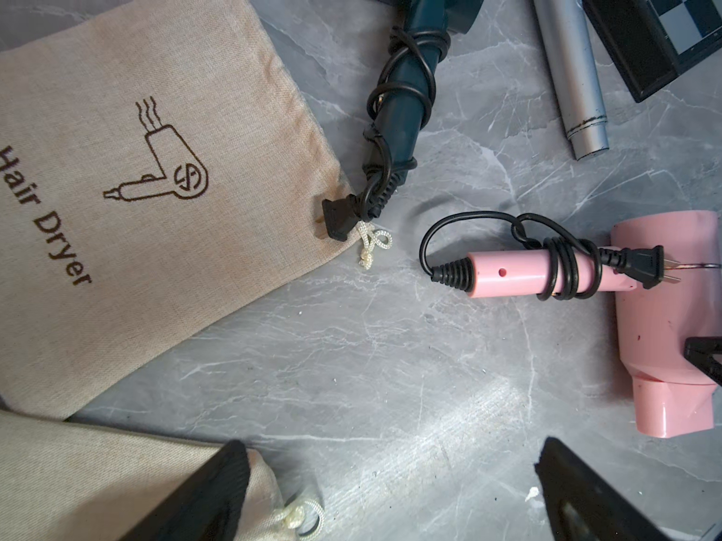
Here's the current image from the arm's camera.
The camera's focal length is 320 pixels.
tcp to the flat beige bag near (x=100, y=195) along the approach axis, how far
Roughly 0.144 m.
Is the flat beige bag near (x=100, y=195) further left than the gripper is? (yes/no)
yes
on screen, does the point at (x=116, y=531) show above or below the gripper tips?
Below.
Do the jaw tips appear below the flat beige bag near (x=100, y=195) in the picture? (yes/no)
Yes.
